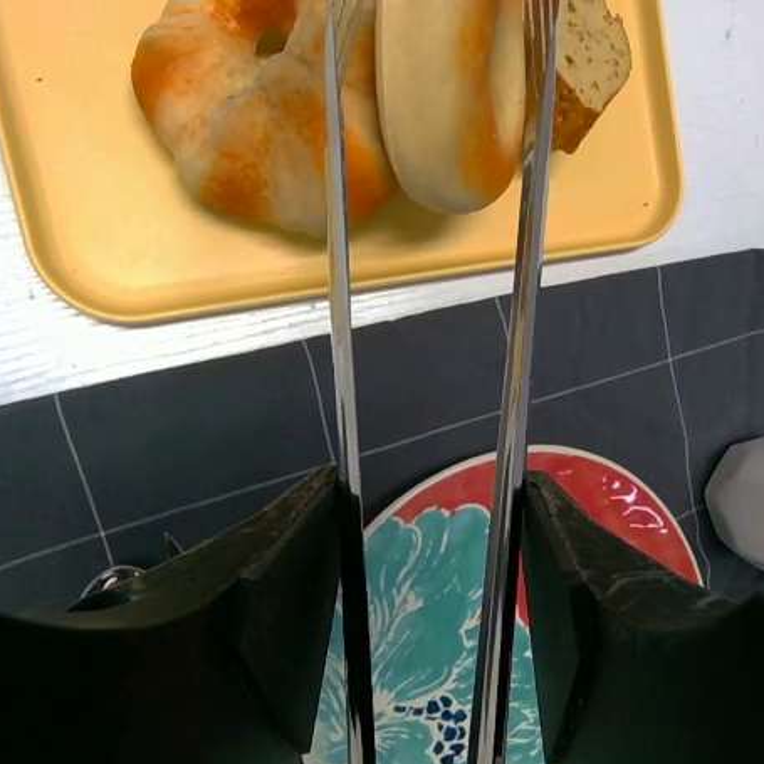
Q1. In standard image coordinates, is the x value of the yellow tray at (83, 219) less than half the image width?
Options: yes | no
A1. yes

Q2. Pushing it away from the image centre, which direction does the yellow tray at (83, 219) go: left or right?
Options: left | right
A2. left

